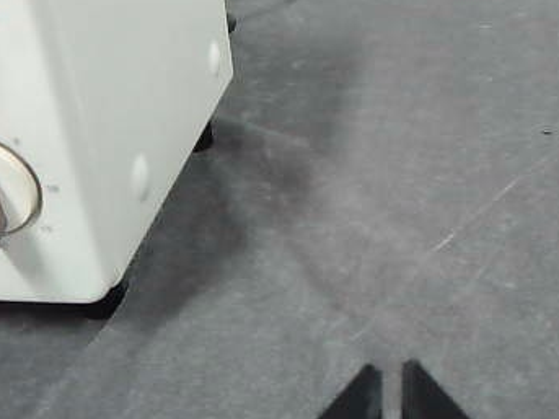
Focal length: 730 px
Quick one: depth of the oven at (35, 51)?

22.9 cm

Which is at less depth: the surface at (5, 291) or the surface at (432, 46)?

the surface at (5, 291)

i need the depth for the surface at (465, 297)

30.7 cm

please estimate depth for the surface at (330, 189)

38.7 cm

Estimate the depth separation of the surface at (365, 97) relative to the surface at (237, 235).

11.9 cm

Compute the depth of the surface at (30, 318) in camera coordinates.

32.0 cm

